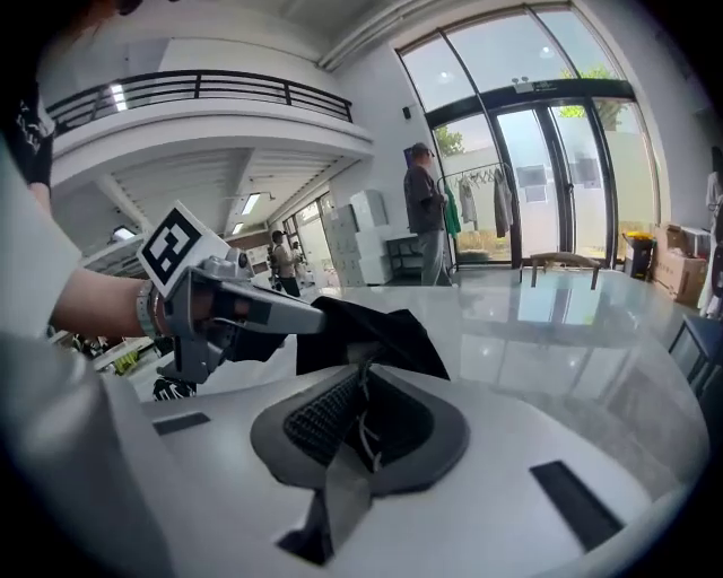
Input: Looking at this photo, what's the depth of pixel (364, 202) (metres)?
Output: about 2.79 m
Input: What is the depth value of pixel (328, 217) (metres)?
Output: about 3.47 m
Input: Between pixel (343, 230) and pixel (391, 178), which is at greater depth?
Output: pixel (343, 230)
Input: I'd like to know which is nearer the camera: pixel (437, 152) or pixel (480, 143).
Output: pixel (480, 143)
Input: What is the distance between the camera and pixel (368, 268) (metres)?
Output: about 3.14 m
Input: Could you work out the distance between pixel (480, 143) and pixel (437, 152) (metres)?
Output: about 0.68 m
